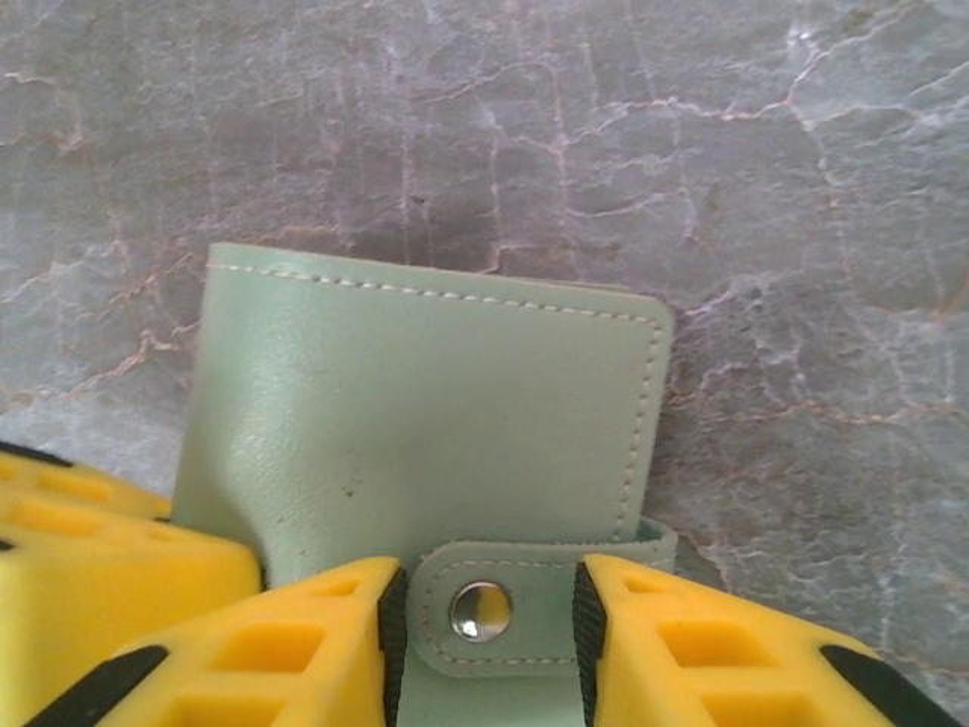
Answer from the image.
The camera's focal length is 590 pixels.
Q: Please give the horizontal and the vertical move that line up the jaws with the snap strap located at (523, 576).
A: Just 0.2 in right and 0.1 in up.
